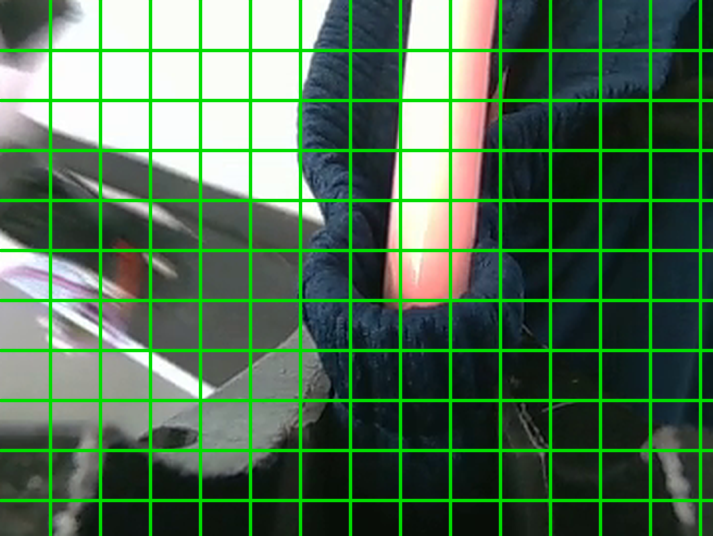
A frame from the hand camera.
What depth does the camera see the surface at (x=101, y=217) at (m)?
Approx. 0.709 metres
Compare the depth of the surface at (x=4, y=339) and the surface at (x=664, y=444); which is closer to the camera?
The surface at (x=664, y=444)
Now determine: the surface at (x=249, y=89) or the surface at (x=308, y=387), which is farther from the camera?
The surface at (x=249, y=89)
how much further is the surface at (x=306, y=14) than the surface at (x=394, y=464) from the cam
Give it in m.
Approx. 0.646 metres
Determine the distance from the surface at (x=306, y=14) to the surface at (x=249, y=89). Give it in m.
Approx. 0.092 metres
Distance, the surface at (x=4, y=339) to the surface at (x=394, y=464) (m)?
Approx. 0.857 metres
